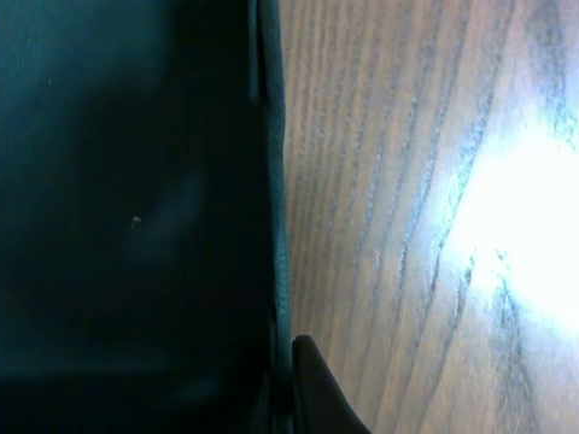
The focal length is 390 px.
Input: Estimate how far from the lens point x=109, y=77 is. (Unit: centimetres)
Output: 13.7 cm
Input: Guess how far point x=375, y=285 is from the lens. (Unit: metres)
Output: 0.142 m
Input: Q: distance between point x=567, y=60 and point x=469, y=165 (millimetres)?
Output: 41 mm
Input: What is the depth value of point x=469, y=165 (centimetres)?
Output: 13.0 cm
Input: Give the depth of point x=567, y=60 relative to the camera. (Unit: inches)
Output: 4.7 in
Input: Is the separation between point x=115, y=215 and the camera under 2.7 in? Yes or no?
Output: No
